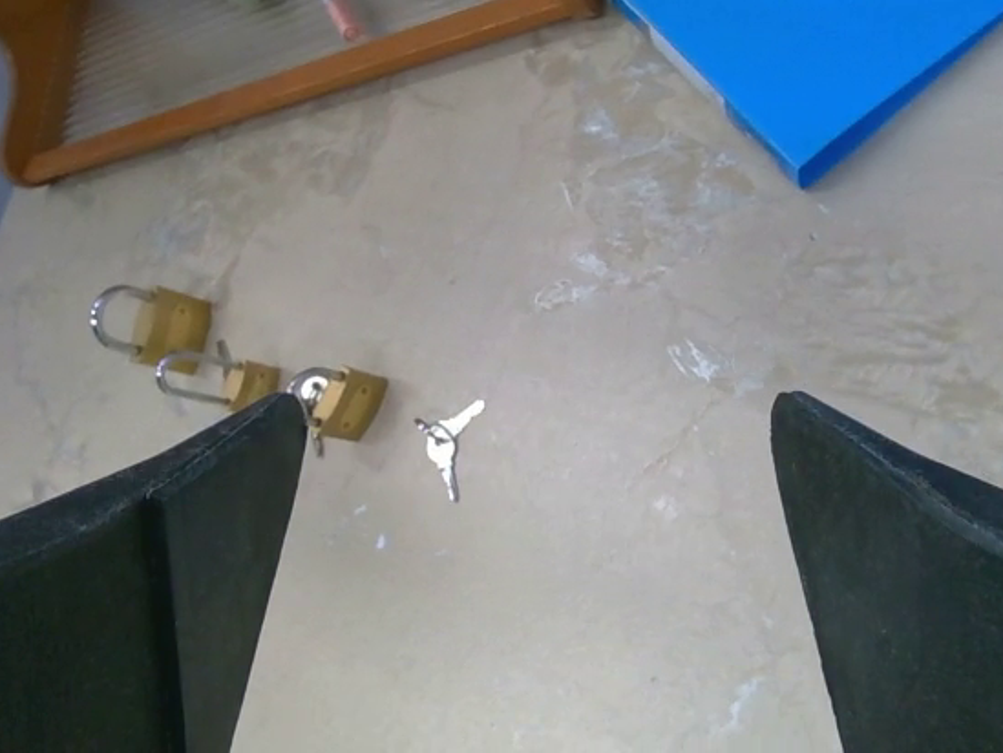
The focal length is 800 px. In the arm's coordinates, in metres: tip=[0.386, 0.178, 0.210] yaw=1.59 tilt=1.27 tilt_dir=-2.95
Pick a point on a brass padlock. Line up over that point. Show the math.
Brass padlock: at (338, 395)
Spot straight below the gripper: (779, 506)
Offset right in the picture ≈ -0.205 m
Offset up in the picture ≈ 0.061 m
Picture right, in the arm's axes = (cos(yaw), sin(yaw)) = (cos(1.59), sin(1.59)) = (-0.019, 1.000)
Picture up, in the arm's axes = (-sin(yaw), cos(yaw)) = (-1.000, -0.019)
Move = offset right · picture right + offset up · picture up = -0.205 · (-0.019, 1.000) + 0.061 · (-1.000, -0.019) = (-0.057, -0.206) m
New position = tip + move = (0.386, 0.178) + (-0.057, -0.206) = (0.329, -0.028) m
Length of the move = √((-0.057)² + (-0.206)²) = 0.214 m
Lined up before moving (within 0.02 m)? 0.214 ≥ 0.02, so no
